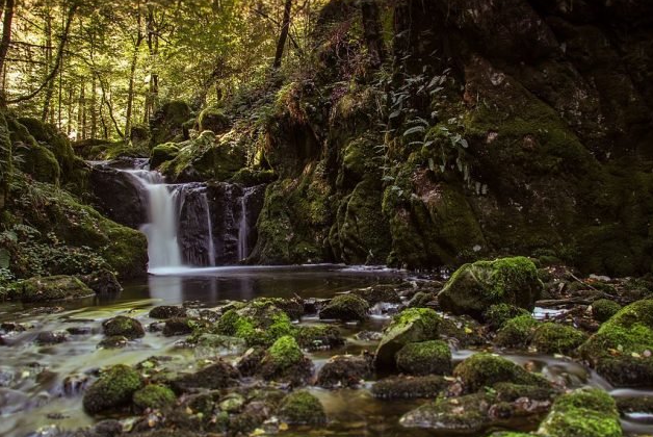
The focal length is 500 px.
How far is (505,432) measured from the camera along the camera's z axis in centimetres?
306

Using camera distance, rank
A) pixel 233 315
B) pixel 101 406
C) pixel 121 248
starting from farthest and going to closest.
pixel 121 248, pixel 233 315, pixel 101 406

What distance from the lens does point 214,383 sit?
4.38 meters

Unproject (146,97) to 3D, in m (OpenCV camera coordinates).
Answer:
(-10.56, -7.09, 29.43)

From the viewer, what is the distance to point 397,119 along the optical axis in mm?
12857

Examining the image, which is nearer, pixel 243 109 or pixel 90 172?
pixel 90 172

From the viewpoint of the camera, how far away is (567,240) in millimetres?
9687

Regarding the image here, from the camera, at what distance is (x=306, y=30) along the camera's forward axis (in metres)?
18.0

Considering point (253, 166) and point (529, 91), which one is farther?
point (253, 166)

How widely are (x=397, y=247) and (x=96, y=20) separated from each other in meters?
8.36

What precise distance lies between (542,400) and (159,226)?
14711mm

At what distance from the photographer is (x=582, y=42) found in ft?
34.1

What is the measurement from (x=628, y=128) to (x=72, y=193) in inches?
587

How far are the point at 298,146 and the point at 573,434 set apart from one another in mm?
14938

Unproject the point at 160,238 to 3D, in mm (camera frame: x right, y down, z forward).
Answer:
(-5410, 660, 16405)

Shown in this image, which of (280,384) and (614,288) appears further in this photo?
(614,288)

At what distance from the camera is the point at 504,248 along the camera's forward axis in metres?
10.1

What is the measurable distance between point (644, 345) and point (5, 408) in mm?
5637

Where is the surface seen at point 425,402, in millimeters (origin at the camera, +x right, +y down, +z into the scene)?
(787, 1456, 3999)

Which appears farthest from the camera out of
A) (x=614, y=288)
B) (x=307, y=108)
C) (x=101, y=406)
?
(x=307, y=108)

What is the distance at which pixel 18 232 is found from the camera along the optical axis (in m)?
10.7

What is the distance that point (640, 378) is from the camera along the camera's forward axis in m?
4.27

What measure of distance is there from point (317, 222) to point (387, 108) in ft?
12.9
